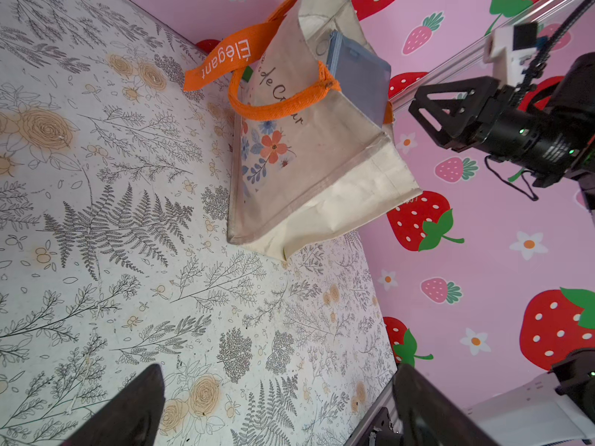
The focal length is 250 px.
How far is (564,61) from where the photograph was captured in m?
0.62

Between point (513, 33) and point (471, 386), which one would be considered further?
point (471, 386)

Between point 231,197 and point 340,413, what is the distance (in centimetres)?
41.2

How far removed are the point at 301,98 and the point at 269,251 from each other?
244 mm

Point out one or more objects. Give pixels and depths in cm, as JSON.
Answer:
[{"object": "bag", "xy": [321, 161], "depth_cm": 30.4}]

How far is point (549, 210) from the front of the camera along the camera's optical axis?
1.977 feet

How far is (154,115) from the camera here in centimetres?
34.4

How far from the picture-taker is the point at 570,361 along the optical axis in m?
0.37

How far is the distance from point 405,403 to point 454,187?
74.6 cm

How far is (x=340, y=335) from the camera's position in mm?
531

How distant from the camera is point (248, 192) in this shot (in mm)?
374

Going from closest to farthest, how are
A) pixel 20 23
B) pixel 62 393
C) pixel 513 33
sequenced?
pixel 62 393 → pixel 20 23 → pixel 513 33

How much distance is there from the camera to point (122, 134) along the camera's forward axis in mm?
301

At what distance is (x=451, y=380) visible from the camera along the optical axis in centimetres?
67.2

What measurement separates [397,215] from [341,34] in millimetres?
539

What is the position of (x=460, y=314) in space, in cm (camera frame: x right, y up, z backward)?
(42.5, -22.6, -67.5)

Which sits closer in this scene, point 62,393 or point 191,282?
point 62,393

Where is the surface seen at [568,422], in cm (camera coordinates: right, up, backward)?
(35.0, -24.1, -33.6)
